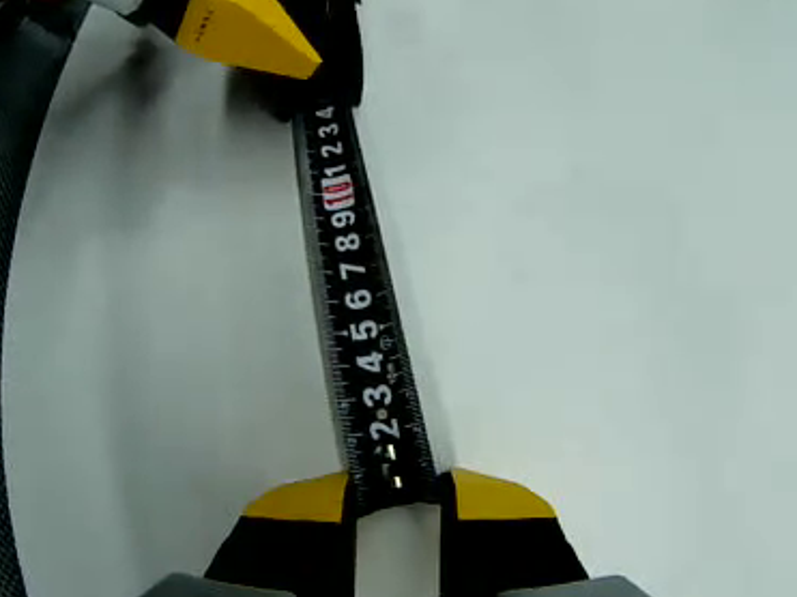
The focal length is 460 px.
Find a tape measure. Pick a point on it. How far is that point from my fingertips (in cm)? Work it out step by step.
Where the fingertips would meet: pixel (410, 453), depth ≈ 12.5 cm
Tape measure: pixel (377, 409), depth ≈ 11.4 cm
Forward = object depth - fingertip depth = 11.4 - 12.5 = -1.1 cm
Right of the fingertips ≈ -0.9 cm
Down from the fingertips ≈ -1.9 cm
Total distance = √(forward² + right² + down²) = √((-1.1)² + (-0.9)² + (-1.9)²) = 2.4 cm
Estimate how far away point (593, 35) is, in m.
0.187
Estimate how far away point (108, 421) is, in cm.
13.6
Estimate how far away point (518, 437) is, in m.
0.126
